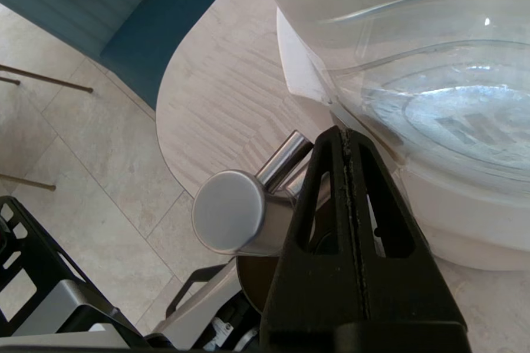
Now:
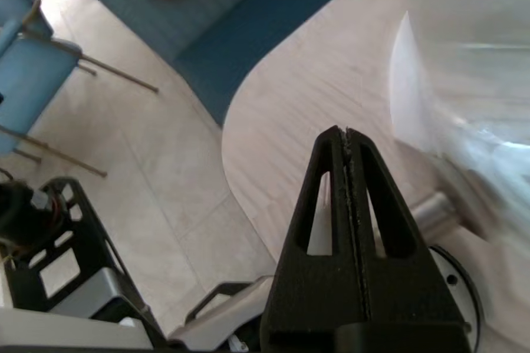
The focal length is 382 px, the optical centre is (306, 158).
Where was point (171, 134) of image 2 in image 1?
[115, 133]
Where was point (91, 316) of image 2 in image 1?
[57, 330]
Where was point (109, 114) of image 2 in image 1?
[45, 124]
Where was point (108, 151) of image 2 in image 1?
[52, 162]
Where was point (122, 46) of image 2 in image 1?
[42, 50]
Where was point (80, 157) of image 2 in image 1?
[22, 174]
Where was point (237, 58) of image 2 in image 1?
[166, 42]
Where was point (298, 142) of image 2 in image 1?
[231, 116]
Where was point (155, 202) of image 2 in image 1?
[113, 205]
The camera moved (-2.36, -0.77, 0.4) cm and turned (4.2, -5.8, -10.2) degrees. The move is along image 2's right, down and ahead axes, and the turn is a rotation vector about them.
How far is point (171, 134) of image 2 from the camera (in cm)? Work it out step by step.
In image 1: (115, 133)
Lens distortion: small
Corrected for the turn = (115, 133) rotated by (-4.2, 5.8, 10.2) degrees = (166, 133)
Disparity in x = 166 - 171 = -5 px, too small to triangulate
Depth ~ 170.5 cm
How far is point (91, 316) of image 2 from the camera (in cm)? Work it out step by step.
In image 1: (57, 330)
Lens distortion: small
Corrected for the turn = (57, 330) rotated by (-4.2, 5.8, 10.2) degrees = (75, 310)
Disparity in x = 75 - 91 = -16 px
Pixels from centre = 75 - 306 = -231 px
Depth = (focal length * move right - pixels from centre * move ahead) / disparity = (382 * (-2.36) - (-231) * 0.4) / (-16) = (-901.52 - (-92.4)) / (-16) = -809.12 / (-16) = 50.6 cm
